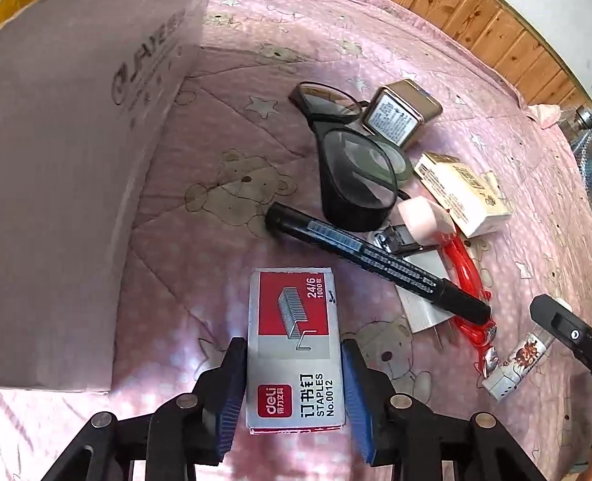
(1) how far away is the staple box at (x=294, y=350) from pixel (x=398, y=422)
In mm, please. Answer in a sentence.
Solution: distance from pixel (x=398, y=422) to the staple box at (x=294, y=350) is roughly 55mm
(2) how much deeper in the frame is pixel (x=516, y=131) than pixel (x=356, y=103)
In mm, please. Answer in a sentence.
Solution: How much farther pixel (x=516, y=131) is than pixel (x=356, y=103) from the camera: 205mm.
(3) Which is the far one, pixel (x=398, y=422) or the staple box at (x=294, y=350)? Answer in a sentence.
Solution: Measured from the camera, the farther of pixel (x=398, y=422) and the staple box at (x=294, y=350) is the staple box at (x=294, y=350).
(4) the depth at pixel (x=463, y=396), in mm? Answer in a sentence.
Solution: Judging by eye, pixel (x=463, y=396) is 143mm from the camera.
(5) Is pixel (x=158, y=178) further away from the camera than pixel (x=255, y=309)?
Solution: Yes.
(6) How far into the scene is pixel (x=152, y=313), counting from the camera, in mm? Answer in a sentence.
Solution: In camera coordinates, pixel (x=152, y=313) has a depth of 122mm.
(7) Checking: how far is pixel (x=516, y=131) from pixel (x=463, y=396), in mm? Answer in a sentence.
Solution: In the real scene, pixel (x=516, y=131) and pixel (x=463, y=396) are separated by 548mm, point to point.
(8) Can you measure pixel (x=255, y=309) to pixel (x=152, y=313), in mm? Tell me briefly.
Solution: Straight-line distance, pixel (x=255, y=309) to pixel (x=152, y=313): 50mm.
